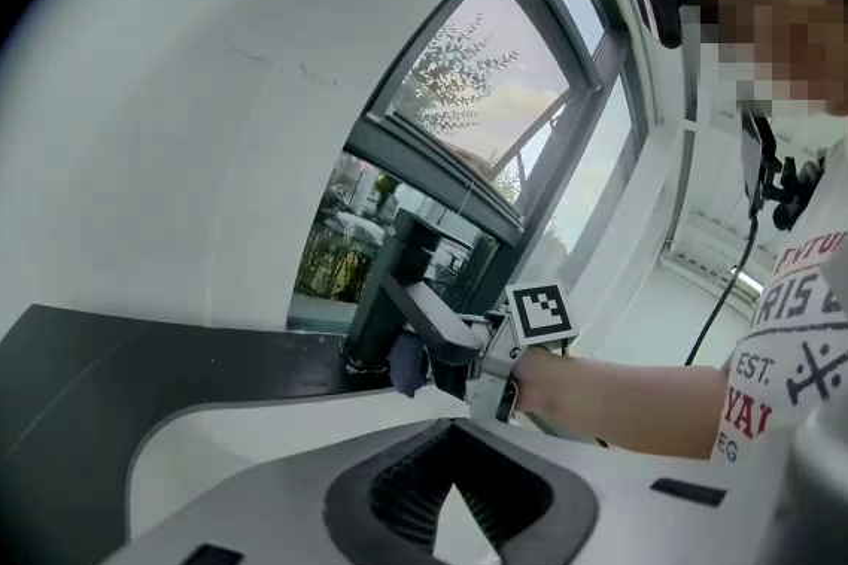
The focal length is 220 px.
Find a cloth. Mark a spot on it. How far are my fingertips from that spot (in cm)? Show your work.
Where the fingertips would meet: pixel (465, 414), depth ≈ 11.0 cm
Cloth: pixel (407, 361), depth ≈ 24.2 cm
Forward = object depth - fingertip depth = 24.2 - 11.0 = 13.2 cm
Right of the fingertips ≈ -5.4 cm
Down from the fingertips ≈ 0.2 cm
Distance = √(forward² + right² + down²) = √(13.2² + (-5.4)² + 0.2²) = 14.3 cm
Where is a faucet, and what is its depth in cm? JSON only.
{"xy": [398, 295], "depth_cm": 18.9}
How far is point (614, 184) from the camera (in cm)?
143.1
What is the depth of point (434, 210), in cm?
71.4
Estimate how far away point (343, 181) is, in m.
0.511
